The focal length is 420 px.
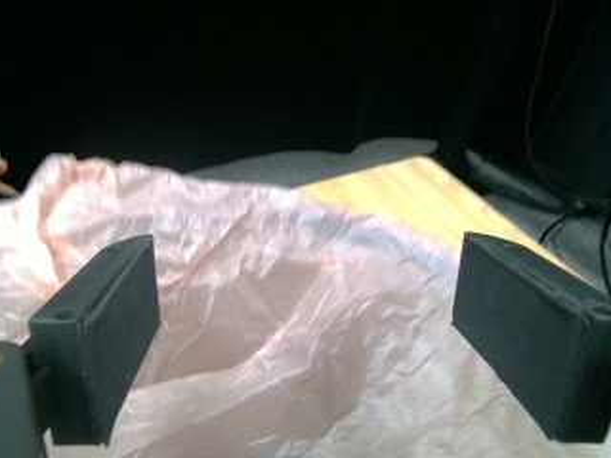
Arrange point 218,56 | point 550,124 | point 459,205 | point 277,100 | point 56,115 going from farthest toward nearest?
point 550,124 → point 277,100 → point 218,56 → point 56,115 → point 459,205

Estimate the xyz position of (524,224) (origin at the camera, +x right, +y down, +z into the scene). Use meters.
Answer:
(0.802, -0.018, 1.607)

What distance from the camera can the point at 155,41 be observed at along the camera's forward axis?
1054mm

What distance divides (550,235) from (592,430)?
5.635ft

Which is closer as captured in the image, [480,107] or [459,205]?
[459,205]

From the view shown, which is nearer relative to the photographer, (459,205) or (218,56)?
(459,205)

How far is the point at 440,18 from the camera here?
139.0 centimetres

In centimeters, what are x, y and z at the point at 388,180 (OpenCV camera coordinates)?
(12.6, -7.5, 65.4)

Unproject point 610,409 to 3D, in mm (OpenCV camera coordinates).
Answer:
(47, 28, 69)

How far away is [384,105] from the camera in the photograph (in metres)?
1.54

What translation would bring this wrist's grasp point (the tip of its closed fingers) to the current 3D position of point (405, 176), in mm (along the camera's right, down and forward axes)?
(157, -91, 552)

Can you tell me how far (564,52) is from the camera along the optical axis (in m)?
1.36

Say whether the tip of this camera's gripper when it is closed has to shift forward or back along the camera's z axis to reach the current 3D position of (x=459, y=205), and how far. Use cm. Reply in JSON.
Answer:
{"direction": "forward", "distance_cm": 50.6}

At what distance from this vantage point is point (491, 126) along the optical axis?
5.303ft

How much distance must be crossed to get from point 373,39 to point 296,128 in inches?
14.56

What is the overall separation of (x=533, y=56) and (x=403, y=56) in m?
0.40

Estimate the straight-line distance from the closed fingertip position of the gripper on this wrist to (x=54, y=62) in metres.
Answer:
1.12

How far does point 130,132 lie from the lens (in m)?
1.17

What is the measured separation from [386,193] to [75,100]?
88.2 centimetres

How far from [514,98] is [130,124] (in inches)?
50.65

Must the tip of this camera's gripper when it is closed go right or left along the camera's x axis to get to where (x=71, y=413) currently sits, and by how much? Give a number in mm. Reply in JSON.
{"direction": "left", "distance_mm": 37}

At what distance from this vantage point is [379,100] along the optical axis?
1514mm

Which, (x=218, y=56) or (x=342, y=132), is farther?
(x=342, y=132)

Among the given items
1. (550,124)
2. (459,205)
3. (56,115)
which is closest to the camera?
(459,205)

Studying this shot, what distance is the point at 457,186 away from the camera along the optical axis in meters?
0.65

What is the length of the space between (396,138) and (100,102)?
3.580ft

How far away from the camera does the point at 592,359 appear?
0.07 metres
